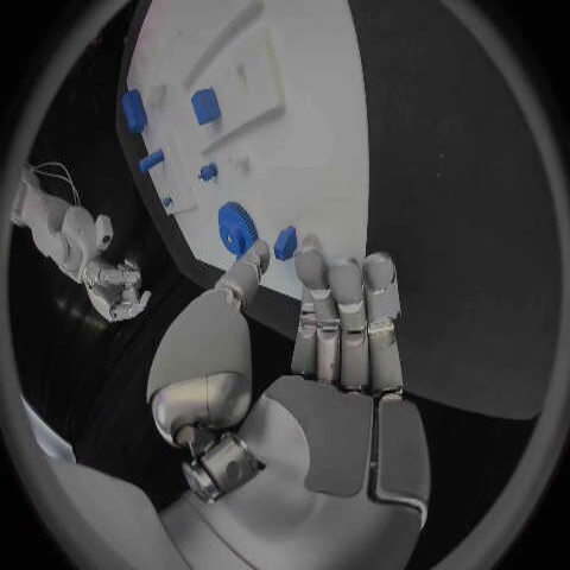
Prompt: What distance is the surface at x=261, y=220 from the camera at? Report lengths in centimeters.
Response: 16.0

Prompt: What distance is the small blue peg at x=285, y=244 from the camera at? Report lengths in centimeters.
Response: 13.2

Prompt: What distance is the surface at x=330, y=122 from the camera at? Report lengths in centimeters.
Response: 7.9

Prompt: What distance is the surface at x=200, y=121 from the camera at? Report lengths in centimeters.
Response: 9.1

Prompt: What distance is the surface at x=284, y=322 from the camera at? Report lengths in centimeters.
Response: 28.1

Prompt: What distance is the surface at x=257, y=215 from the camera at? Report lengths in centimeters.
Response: 15.9

